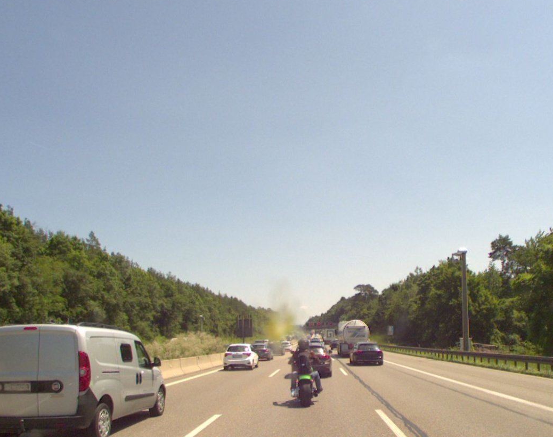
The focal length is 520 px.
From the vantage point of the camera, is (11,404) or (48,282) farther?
(48,282)

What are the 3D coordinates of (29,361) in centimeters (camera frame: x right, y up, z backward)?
(-347, -199, -722)

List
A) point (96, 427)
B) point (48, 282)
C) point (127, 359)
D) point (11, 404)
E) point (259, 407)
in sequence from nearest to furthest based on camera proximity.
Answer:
point (11, 404)
point (96, 427)
point (127, 359)
point (259, 407)
point (48, 282)

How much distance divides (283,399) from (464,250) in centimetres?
2900

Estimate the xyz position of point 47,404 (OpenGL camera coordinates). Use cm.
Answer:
(-322, -258, -706)

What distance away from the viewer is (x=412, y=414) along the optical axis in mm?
9794

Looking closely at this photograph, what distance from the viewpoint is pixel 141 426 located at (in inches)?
364

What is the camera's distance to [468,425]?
27.4 ft

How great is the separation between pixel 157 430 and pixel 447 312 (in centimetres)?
6413

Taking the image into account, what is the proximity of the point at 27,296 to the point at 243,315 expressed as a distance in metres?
25.6

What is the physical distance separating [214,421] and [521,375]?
50.7 ft

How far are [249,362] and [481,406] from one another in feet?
59.9

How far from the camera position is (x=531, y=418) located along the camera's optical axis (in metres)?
8.98

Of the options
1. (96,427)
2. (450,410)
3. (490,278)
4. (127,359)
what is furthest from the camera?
(490,278)

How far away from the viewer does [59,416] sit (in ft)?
23.1

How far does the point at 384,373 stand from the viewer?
22.7 meters

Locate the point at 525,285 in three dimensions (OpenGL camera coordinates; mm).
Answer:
(20125, -5280, -40474)

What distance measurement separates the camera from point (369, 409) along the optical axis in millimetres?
10778

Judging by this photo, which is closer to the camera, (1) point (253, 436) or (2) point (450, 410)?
(1) point (253, 436)

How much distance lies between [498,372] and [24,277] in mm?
58100

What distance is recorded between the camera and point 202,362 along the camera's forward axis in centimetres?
2938

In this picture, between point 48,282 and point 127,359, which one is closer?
point 127,359

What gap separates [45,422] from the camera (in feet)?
22.7
